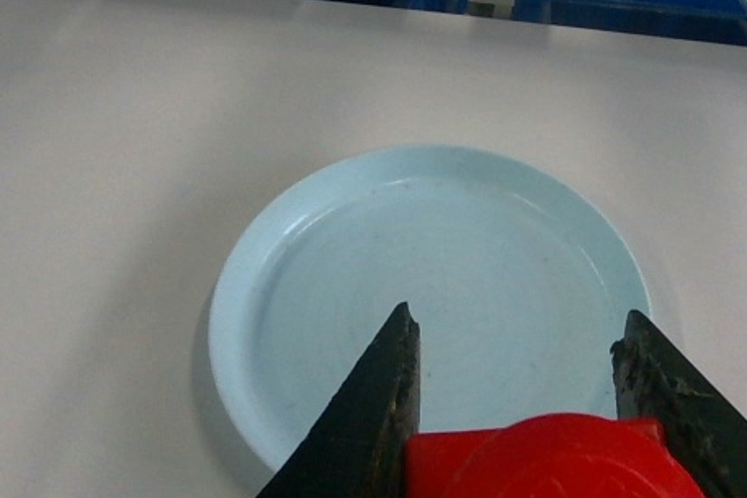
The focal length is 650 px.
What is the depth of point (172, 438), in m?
0.248
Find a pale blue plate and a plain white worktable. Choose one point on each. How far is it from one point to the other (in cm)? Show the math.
Pale blue plate: at (520, 283), depth ≈ 30.3 cm
Plain white worktable: at (113, 123), depth ≈ 37.5 cm
Offset in the image plane ≈ 24.2 cm
Depth offset = 37.5 − 30.3 = 7.2 cm
Distance = √(offset in the image plane² + depth offset²) = √(24.2² + 7.2²) = 25.2 cm
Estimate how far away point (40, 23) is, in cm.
44.4
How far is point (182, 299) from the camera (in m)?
0.292
